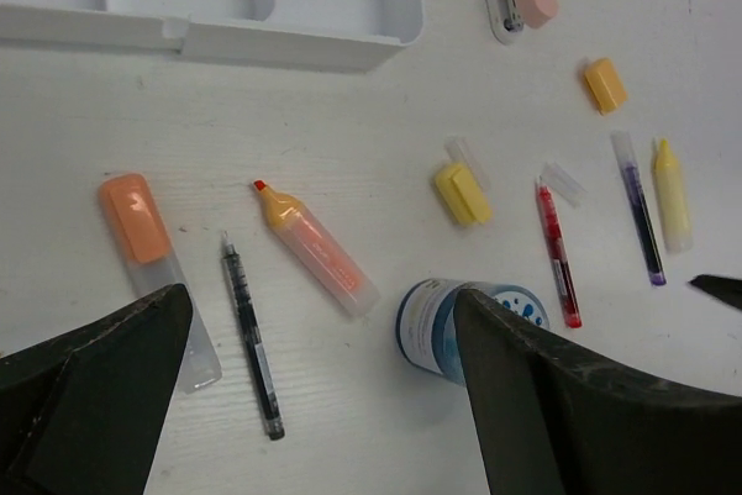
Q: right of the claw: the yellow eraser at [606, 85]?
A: Yes
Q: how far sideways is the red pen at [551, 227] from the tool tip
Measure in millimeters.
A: 169 millimeters right, roughly.
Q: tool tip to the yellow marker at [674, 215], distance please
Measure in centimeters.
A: I'd put it at 42.0 centimeters.
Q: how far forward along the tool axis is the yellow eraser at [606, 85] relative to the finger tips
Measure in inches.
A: 10.3 inches or so.
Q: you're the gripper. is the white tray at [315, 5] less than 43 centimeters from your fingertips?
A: Yes
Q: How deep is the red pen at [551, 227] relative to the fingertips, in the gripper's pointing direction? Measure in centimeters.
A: Approximately 16.5 centimeters.
